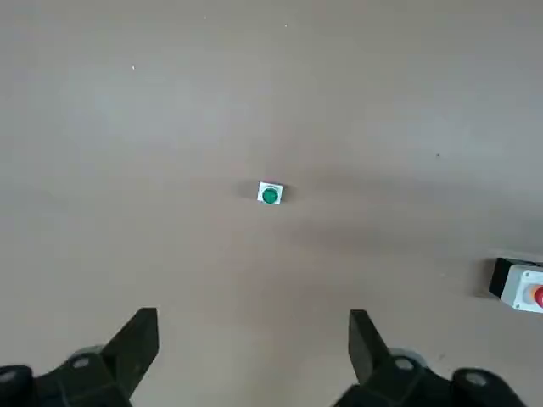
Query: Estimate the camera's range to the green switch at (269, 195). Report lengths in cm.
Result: 50.7 centimeters
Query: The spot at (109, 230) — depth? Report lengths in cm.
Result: 59.1 centimeters
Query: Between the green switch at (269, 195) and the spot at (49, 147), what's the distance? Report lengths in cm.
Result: 39.2 centimeters
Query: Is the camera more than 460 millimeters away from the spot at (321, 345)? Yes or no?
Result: Yes
